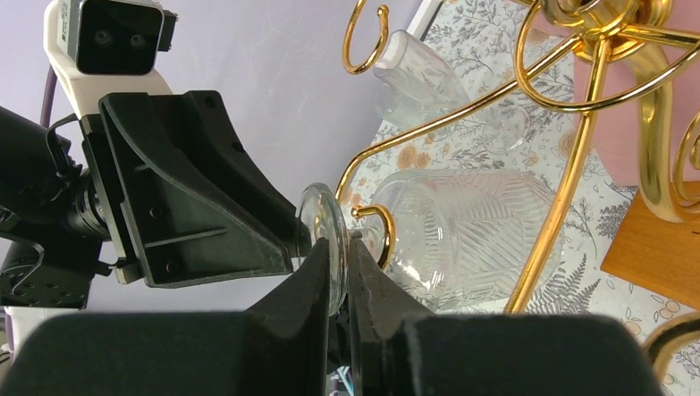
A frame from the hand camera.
The spot at pixel x=340, y=10 is at a depth of 0.679 metres.
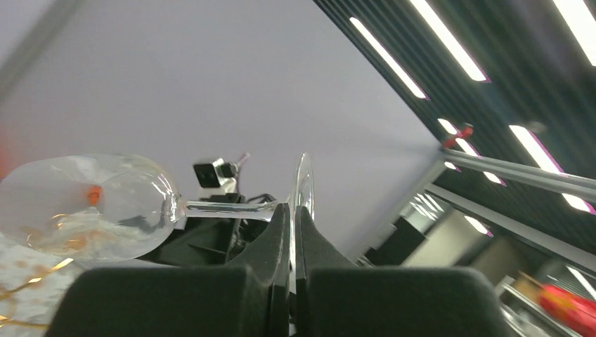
The spot at pixel x=511, y=71 is at a depth of 2.339 metres.
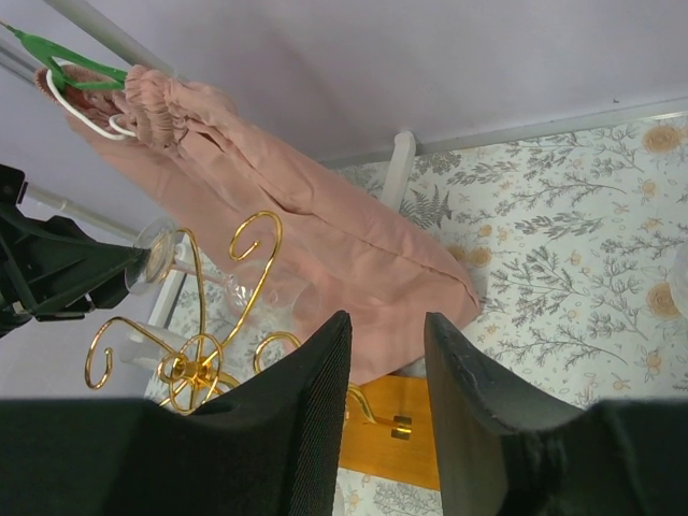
The spot at pixel x=216, y=230 is at a depth of 0.725 metres.
